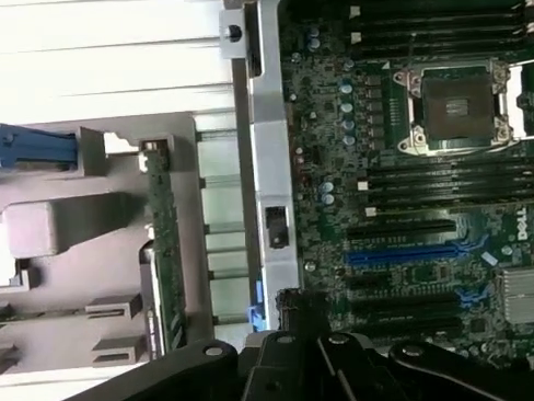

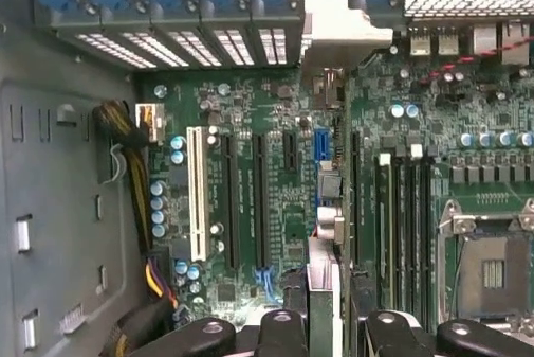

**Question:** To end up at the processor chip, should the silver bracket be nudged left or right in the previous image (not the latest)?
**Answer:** right

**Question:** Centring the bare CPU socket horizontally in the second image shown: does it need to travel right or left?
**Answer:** left

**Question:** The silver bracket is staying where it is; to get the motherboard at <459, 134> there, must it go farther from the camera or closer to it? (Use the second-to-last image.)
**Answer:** closer

